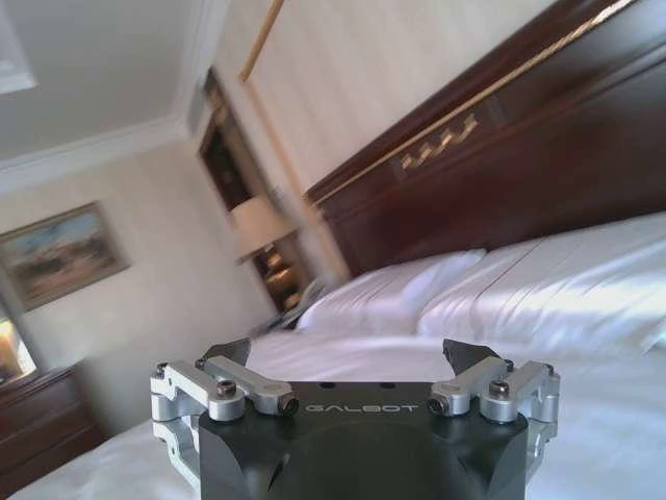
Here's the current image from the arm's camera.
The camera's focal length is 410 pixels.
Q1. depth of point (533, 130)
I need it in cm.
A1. 108

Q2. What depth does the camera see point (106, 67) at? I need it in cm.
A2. 256

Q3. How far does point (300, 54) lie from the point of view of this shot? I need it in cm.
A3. 184

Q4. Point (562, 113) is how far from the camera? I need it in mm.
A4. 1005

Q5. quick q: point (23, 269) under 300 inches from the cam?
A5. Yes.

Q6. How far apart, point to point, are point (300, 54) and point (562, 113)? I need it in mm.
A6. 1231

